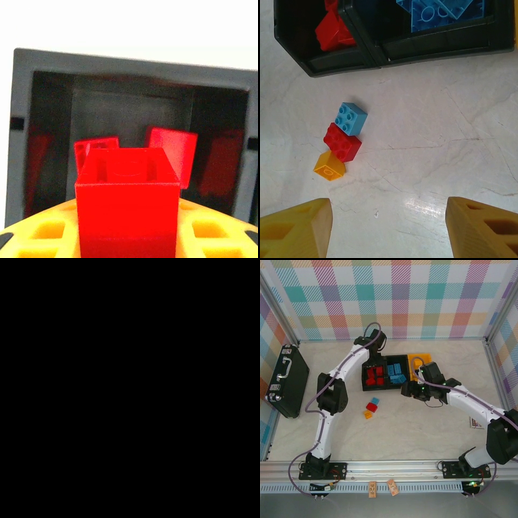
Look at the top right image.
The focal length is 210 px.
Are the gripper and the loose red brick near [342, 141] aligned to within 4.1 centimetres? no
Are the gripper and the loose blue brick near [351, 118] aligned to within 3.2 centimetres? no
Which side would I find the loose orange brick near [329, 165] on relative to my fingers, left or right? left
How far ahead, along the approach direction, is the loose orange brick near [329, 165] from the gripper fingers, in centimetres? ~16.5 centimetres
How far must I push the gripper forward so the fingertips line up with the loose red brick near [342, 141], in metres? ~0.171 metres
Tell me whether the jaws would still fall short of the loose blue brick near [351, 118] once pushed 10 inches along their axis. no
